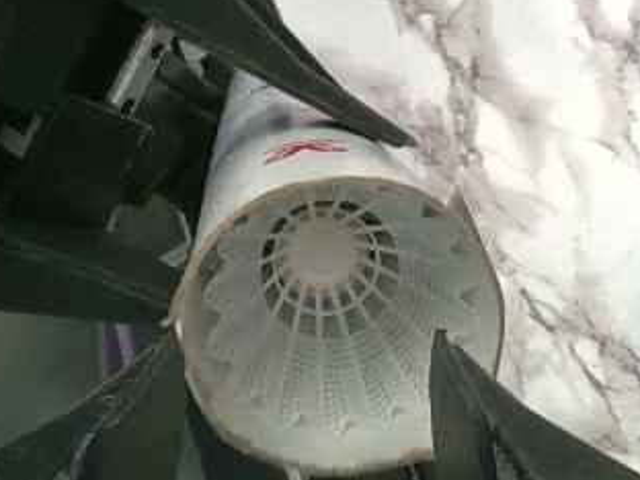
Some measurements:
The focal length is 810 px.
> depth check: the surface at (282, 187) beyond the surface at (294, 277)? Yes or no?
no
> What's nearer the camera in this picture, the surface at (288, 17) or the surface at (606, 87)?
the surface at (606, 87)
> The surface at (27, 421) nearer to the lens than the surface at (218, 257)? Yes or no?
no
> How far off is the surface at (423, 247) from whoever took this picture? No need to be exact.
about 19 cm
